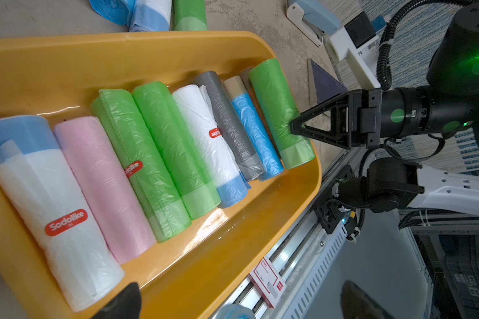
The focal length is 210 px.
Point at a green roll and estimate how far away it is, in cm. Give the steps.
Position in the image: (267, 77)
Edge pixels: (261, 63), (301, 164)
Size in pixels = sqrt((301 - 261)**2 + (164 - 63)**2) = 109 px
Physical size ~ 14.2 cm
Distance = focal length * physical size / size in pixels = 210 * 14.2 / 109 = 27.4 cm
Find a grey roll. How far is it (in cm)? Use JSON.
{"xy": [228, 120], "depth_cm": 27.3}
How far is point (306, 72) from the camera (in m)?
0.504
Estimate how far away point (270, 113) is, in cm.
29.3
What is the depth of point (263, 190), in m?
0.346
